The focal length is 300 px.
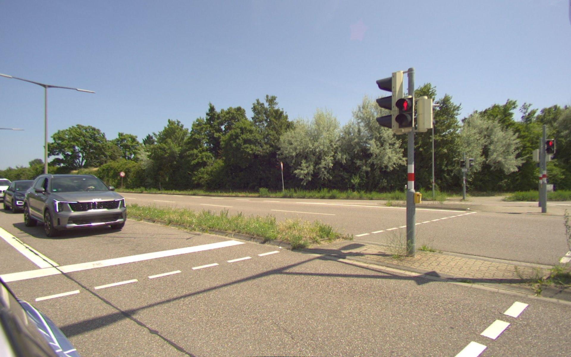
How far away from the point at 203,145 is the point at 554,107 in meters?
42.9

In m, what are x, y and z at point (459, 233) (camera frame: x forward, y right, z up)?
(7.78, 4.69, -1.44)

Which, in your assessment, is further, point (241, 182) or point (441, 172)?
point (241, 182)

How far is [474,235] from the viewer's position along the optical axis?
7.45 m

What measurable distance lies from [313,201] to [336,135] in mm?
9628

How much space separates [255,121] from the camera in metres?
33.6

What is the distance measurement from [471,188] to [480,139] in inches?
170

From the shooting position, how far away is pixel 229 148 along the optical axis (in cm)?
2957

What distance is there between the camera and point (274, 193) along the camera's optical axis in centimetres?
2928

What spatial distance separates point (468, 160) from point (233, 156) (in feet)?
66.8

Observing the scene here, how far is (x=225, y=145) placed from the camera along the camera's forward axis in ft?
99.0

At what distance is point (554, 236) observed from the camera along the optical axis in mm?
7264

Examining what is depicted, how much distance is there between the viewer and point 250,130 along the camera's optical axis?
97.2 ft

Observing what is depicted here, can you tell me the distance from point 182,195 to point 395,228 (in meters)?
24.2

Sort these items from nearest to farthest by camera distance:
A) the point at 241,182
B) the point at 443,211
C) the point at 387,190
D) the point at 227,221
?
the point at 227,221 < the point at 443,211 < the point at 387,190 < the point at 241,182

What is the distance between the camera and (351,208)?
14642mm

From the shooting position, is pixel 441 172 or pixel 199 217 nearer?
pixel 199 217

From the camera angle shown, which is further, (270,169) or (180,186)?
(180,186)

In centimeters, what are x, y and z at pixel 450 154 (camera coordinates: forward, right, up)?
(2660, 1518, 204)

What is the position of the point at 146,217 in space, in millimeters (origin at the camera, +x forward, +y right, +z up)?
(11049, -4999, -1458)

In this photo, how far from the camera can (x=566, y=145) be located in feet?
104

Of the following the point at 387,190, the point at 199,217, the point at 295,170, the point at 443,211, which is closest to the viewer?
the point at 199,217

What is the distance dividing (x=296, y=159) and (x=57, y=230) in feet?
70.0
